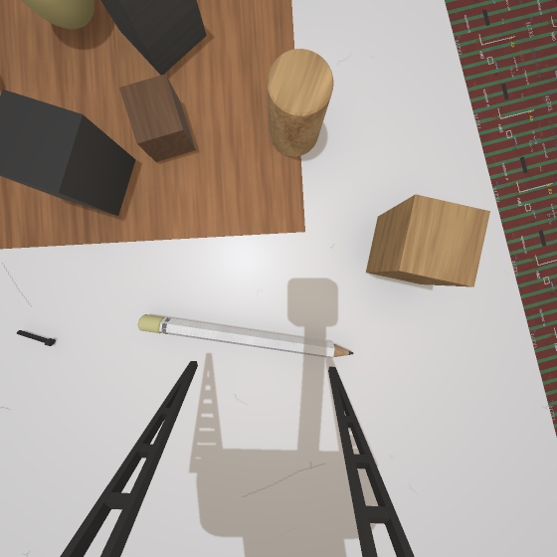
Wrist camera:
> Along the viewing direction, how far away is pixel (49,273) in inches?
It's 5.8 inches away.
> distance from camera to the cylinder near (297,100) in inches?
Close to 4.3 inches.
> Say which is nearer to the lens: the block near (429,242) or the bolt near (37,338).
That's the block.
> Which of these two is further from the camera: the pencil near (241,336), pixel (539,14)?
Pixel (539,14).
